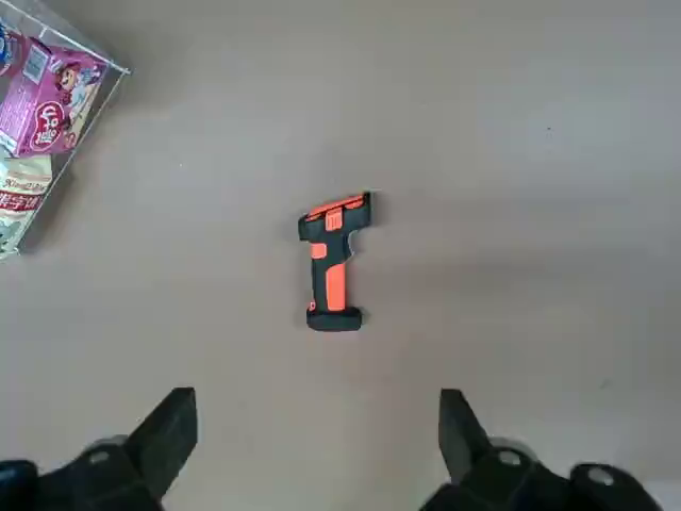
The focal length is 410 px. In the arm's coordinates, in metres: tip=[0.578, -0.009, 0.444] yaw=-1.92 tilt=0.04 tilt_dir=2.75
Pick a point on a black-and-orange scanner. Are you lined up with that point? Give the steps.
Black-and-orange scanner: pixel (335, 260)
Going straight down, the gripper lands at: (341, 249)
Error right in the image ≈ -0.008 m
Error up in the image ≈ -0.014 m
Image right, in the arm's axes = (cos(yaw), sin(yaw)) = (cos(-1.92), sin(-1.92)) = (-0.342, -0.940)
Image up, in the arm's axes = (-sin(yaw), cos(yaw)) = (0.940, -0.342)
Move = error right · image right + error up · image up = -0.008 · (-0.342, -0.940) + (-0.014) · (0.940, -0.342) = (-0.010, 0.012) m
New position = tip + move = (0.578, -0.009) + (-0.010, 0.012) = (0.568, 0.003) m
Distance to move = √((-0.010)² + 0.012²) = 0.016 m
Lined up (within 0.02 m)? 0.016 < 0.02, so yes
